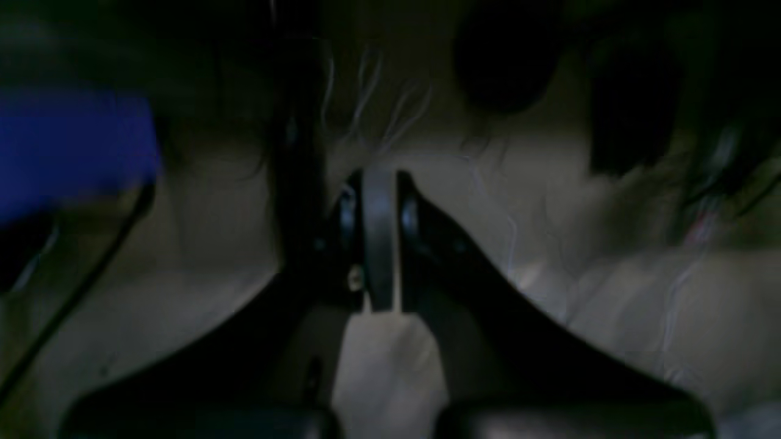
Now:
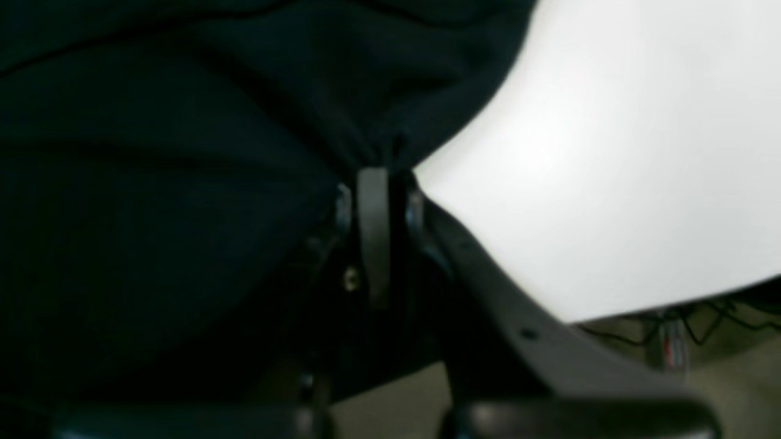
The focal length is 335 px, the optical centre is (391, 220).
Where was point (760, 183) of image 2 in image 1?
out of view
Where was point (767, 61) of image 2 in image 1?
out of view
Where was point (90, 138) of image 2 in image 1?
out of view
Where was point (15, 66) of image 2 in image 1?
out of view
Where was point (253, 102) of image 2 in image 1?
out of view
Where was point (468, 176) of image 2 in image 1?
out of view
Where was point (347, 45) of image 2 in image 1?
out of view
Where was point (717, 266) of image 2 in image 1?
out of view
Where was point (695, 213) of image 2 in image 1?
out of view
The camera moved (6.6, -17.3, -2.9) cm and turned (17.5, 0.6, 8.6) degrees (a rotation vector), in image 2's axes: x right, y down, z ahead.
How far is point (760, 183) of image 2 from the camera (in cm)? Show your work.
Same point in image 1: out of view, so can't triangulate
Depth by eye ≈ 13.7 cm
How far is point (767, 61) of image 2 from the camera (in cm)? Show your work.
Same point in image 1: out of view, so can't triangulate
Depth by eye ≈ 13.9 cm
